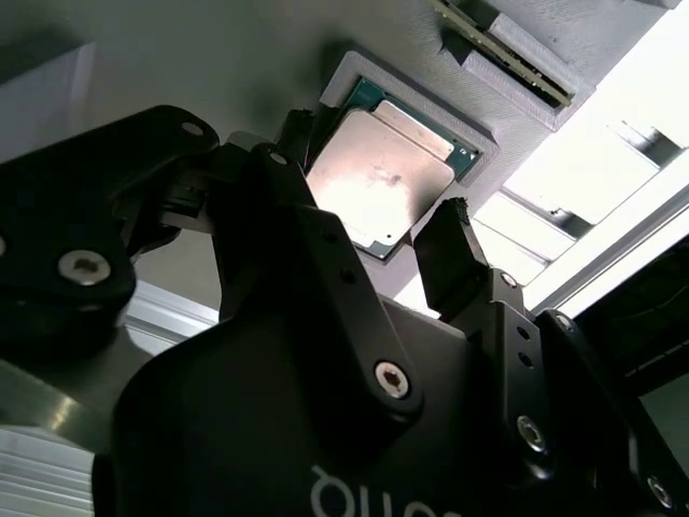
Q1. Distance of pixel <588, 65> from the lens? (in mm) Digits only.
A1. 131

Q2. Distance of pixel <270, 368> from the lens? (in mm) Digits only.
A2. 71

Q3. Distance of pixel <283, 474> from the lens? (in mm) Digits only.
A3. 58

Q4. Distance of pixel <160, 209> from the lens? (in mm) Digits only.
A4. 108

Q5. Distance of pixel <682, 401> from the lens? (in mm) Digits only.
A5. 1018

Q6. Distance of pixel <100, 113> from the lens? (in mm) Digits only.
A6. 144

